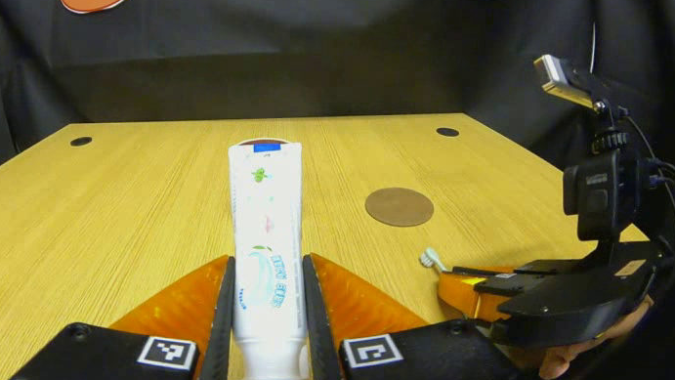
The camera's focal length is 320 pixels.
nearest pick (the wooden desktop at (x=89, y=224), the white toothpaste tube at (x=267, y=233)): white toothpaste tube
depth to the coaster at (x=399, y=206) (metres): 0.404
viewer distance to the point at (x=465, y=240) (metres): 0.346
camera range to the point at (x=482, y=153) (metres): 0.561
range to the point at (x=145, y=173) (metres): 0.419
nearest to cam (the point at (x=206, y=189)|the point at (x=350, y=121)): point at (x=206, y=189)
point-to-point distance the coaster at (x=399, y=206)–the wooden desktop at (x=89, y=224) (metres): 0.394
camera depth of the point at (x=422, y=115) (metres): 0.739
